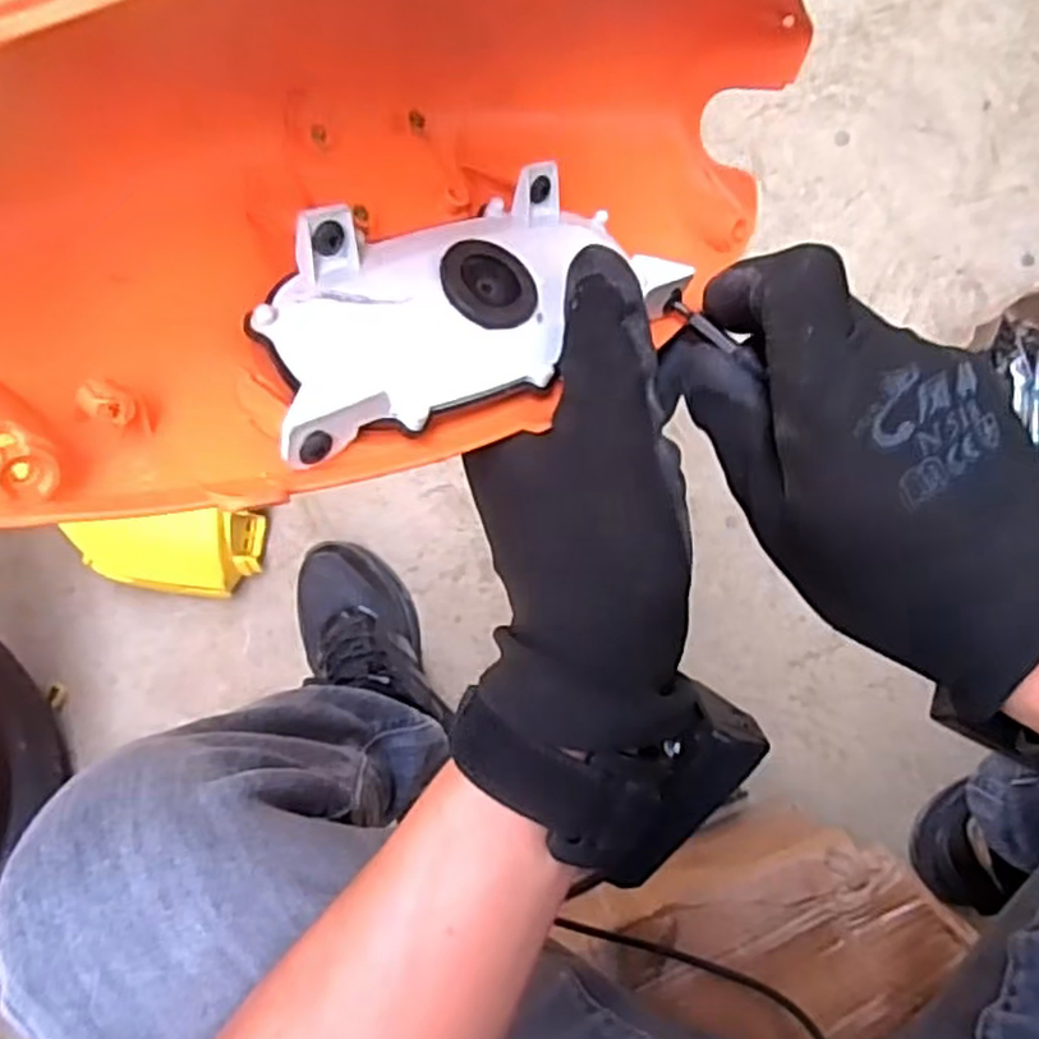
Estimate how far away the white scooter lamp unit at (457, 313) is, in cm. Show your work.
Edges: (257, 340), (619, 245)
True span ≈ 10.5 cm
Span in the image = √((619 - 257)² + (340 - 245)²) = 374 px
Focal length ≈ 830 px
Depth = focal length · true span / span in the image = 830 · 10.5 / 374 = 23.3 cm
